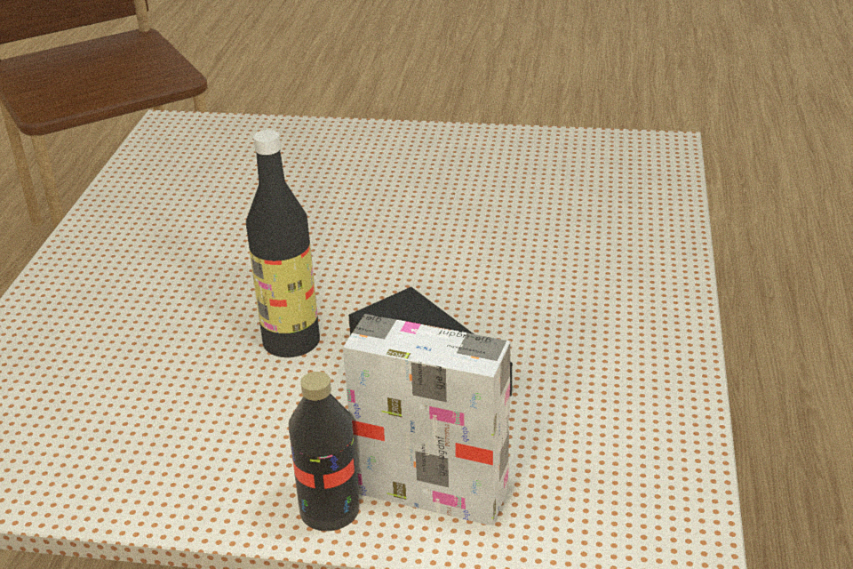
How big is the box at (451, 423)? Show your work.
Actual size ≈ 17.0 cm
Endpoints: (348, 404), (508, 434)
Size in the image = √((508 - 348)² + (434 - 404)²) = 163 px
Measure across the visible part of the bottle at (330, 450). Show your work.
Actual size ≈ 6.4 cm
Endpoints: (291, 454), (353, 448)
Size in the image = √((353 - 291)² + (454 - 448)²) = 62 px
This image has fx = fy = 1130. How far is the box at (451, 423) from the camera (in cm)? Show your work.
Distance = focal length · actual size / size in the image = 1130 · 17.0 / 163 = 117.9 cm
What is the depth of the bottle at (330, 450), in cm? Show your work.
Distance = focal length · actual size / size in the image = 1130 · 6.4 / 62 = 116.6 cm
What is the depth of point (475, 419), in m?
1.135
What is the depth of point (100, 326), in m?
1.533
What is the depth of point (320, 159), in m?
1.905
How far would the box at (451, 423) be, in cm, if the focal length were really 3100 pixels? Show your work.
Distance = focal length · actual size / size in the image = 3100 · 17.0 / 163 = 323.3 cm
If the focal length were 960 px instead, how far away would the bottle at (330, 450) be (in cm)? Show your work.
Distance = focal length · actual size / size in the image = 960 · 6.4 / 62 = 99.1 cm
